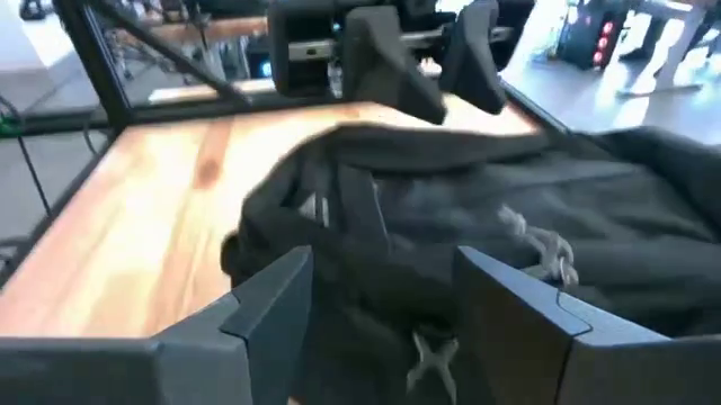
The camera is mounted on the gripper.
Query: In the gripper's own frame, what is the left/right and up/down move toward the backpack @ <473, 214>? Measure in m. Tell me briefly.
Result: The gripper should go 0.097 m right and 0.075 m down.
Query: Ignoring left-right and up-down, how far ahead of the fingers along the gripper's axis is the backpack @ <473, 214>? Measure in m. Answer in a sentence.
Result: Along the gripper's pointing direction, the backpack @ <473, 214> lies ahead of the fingertips by 0.226 m.
